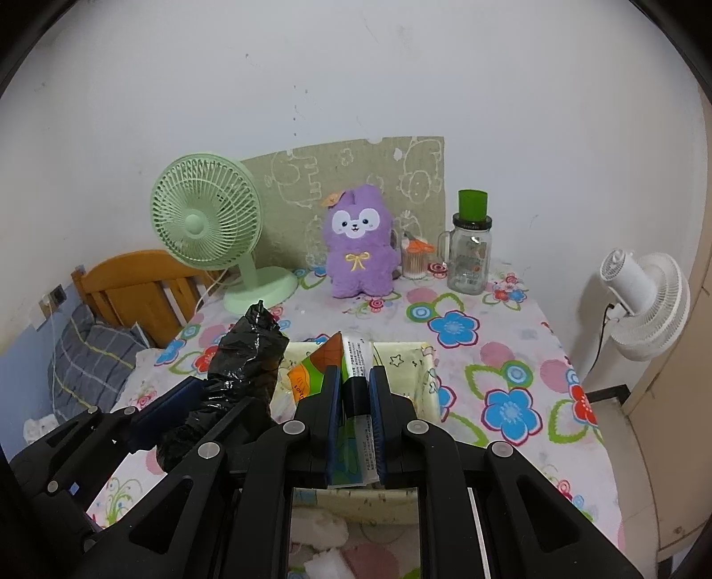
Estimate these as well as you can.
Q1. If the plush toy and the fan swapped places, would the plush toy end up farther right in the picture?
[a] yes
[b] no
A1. [b]

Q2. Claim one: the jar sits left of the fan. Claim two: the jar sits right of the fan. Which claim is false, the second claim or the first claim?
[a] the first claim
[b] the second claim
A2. [a]

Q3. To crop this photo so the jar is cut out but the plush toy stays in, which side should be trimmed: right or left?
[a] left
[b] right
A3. [b]

